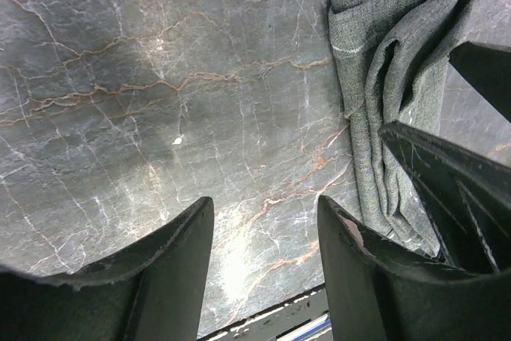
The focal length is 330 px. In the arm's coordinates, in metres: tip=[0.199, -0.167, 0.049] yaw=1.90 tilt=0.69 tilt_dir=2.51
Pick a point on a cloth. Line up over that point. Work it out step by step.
Cloth: pixel (397, 16)
Going straight down, the gripper lands at: (220, 164)
Offset right in the image ≈ 0.106 m
Offset up in the image ≈ 0.071 m
Image right, in the arm's axes = (cos(yaw), sin(yaw)) = (cos(1.90), sin(1.90)) = (-0.323, 0.946)
Image up, in the arm's axes = (-sin(yaw), cos(yaw)) = (-0.946, -0.323)
Move = offset right × image right + offset up × image up = 0.106 × (-0.323, 0.946) + 0.071 × (-0.946, -0.323) = (-0.101, 0.077) m
Target = tip + move = (0.199, -0.167) + (-0.101, 0.077) = (0.098, -0.090) m
Distance to move = √((-0.101)² + 0.077²) = 0.127 m
Lined up to begin with (within 0.02 m)? 0.127 ≥ 0.02, so no
